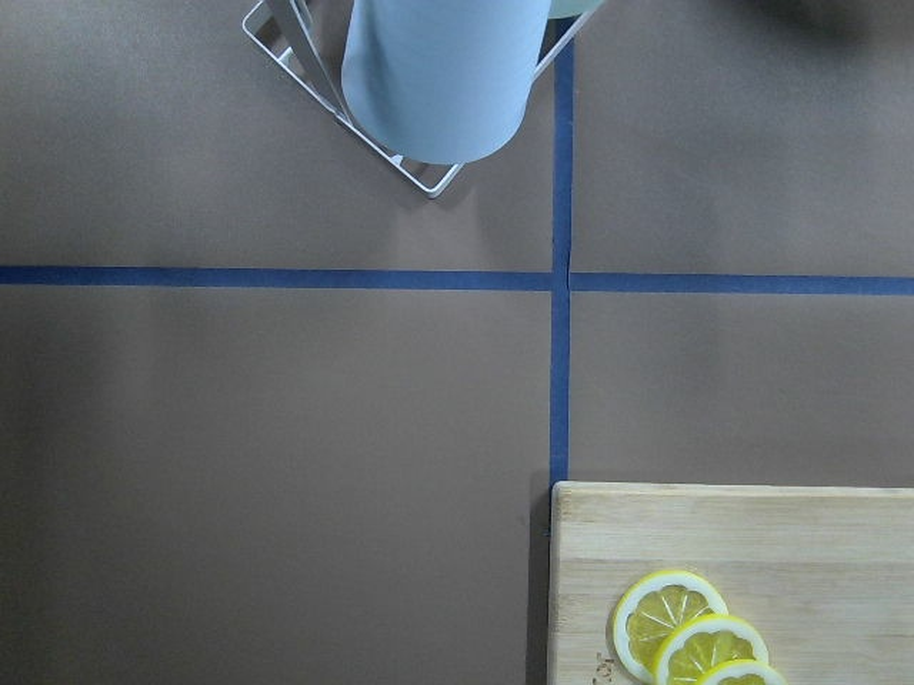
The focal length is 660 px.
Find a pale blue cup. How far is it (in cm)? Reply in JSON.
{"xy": [436, 70], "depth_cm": 21.8}
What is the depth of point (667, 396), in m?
0.354
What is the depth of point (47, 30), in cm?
35.5
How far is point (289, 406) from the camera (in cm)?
35.4
